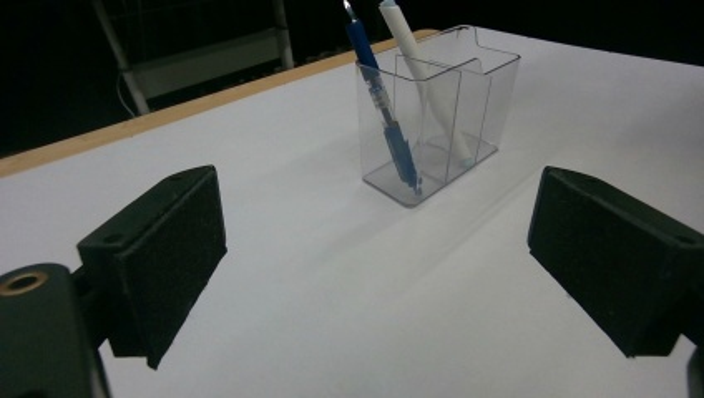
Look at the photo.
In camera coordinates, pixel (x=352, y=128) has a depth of 38.9 centimetres.
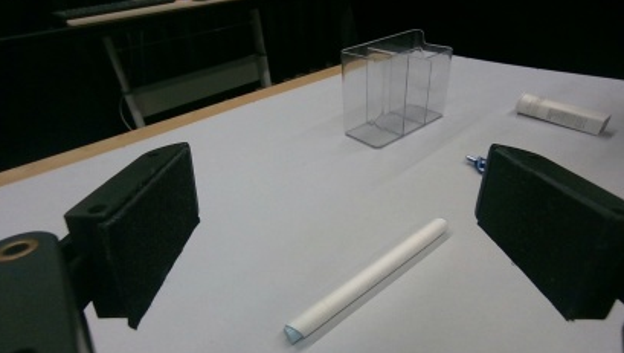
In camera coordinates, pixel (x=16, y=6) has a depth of 126.8 centimetres.
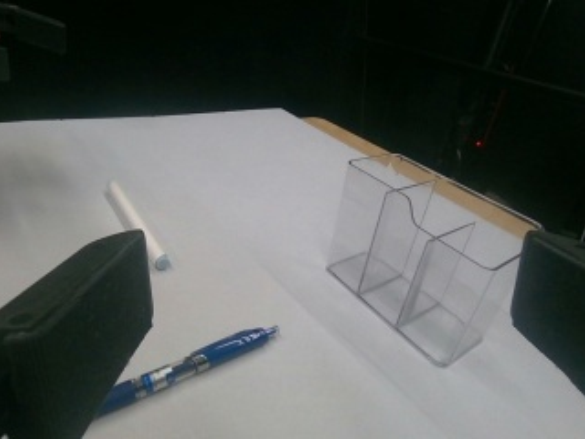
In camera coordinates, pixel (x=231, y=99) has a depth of 119.5 centimetres.
